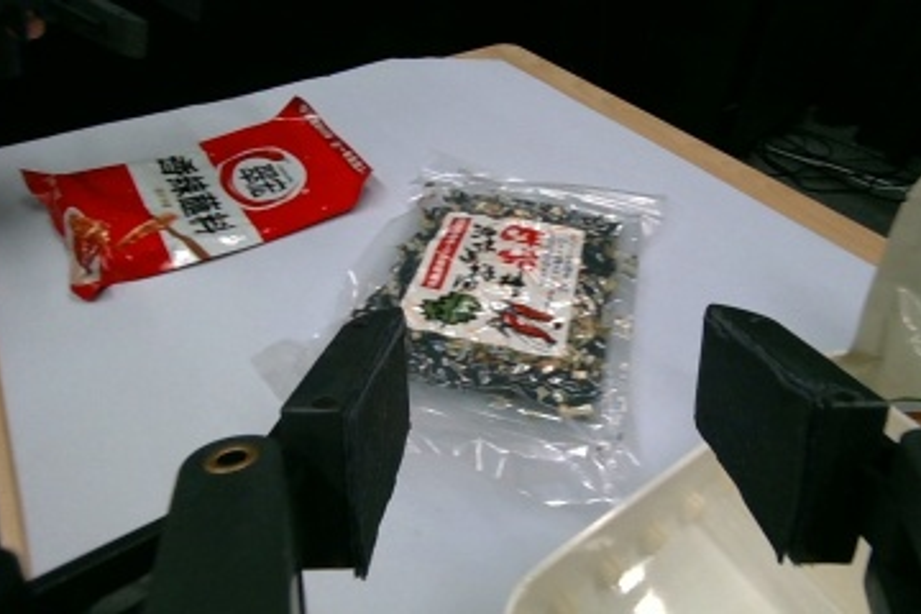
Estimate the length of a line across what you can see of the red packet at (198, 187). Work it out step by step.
Physical size: about 20.7 cm
Opposite edges: (61, 233), (340, 140)
Size in pixels = sqrt((340 - 61)^2 + (233 - 140)^2) = 294 px
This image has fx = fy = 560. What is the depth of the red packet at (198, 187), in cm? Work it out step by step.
Distance from the camera = focal length * physical size / size in pixels = 560 * 20.7 / 294 = 39.4 cm
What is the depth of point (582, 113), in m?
0.550
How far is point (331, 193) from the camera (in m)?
0.431
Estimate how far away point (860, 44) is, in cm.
178.3
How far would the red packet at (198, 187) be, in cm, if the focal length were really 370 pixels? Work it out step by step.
Distance from the camera = focal length * physical size / size in pixels = 370 * 20.7 / 294 = 26.1 cm
